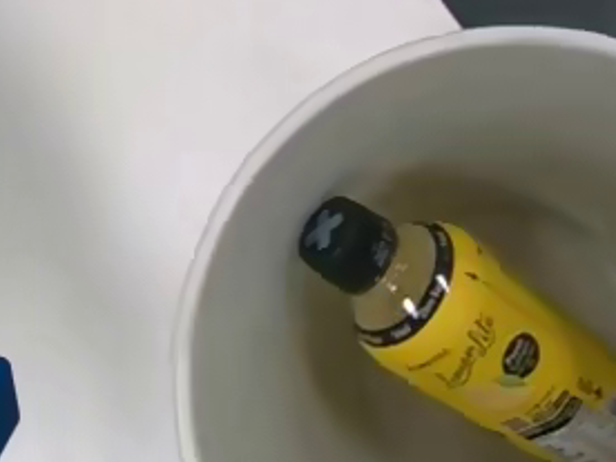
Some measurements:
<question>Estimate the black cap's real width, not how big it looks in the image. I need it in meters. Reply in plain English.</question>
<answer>Best guess: 0.034 m.</answer>
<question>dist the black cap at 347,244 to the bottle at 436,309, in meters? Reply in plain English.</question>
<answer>Roughly 0.042 m in a straight line.</answer>
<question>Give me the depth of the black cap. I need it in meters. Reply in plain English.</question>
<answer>I'd say 0.327 m.</answer>
